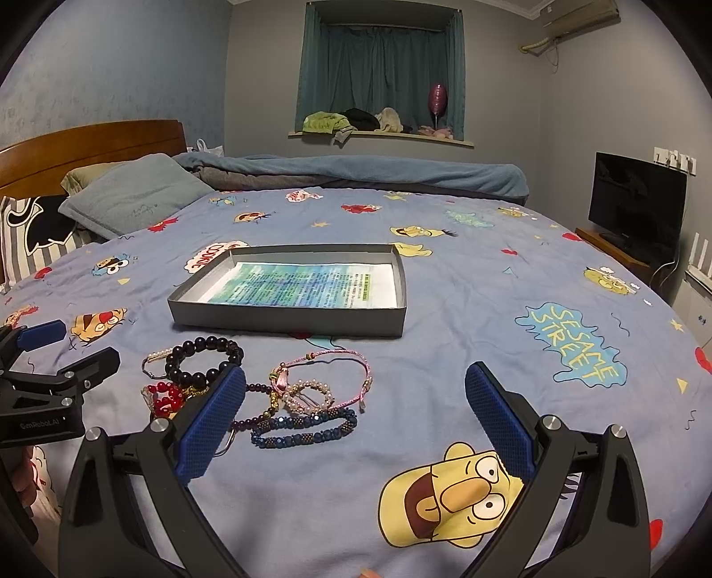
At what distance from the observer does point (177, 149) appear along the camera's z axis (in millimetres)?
1387

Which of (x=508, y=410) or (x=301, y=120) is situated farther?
(x=301, y=120)

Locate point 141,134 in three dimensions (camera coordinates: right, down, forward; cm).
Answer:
(-123.1, -92.0, 103.3)

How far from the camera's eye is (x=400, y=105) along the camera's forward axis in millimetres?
2360

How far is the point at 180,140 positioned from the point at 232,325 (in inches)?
74.29

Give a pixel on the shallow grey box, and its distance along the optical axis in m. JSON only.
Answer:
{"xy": [289, 318], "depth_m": 0.282}

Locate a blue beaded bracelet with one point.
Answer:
[305, 429]

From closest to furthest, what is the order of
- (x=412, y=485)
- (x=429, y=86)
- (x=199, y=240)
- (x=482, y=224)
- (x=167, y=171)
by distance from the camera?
(x=412, y=485) < (x=199, y=240) < (x=482, y=224) < (x=167, y=171) < (x=429, y=86)

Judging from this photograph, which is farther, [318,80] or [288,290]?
[318,80]

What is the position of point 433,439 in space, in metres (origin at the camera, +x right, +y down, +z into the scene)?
(0.058, 0.106, 0.169)

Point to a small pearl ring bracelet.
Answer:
(309, 396)

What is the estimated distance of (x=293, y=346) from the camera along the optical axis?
0.274 metres

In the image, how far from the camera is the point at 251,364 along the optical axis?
249 millimetres

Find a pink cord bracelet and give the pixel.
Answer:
(329,369)

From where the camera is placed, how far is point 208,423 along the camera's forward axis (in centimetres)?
7.2

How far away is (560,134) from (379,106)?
1791mm

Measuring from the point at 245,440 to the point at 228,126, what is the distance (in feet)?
8.927

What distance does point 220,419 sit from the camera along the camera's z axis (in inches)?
3.17

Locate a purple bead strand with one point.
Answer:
[258, 403]

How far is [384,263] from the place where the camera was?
0.442 metres

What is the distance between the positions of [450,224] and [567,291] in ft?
1.286

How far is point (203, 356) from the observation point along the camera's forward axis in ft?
0.843
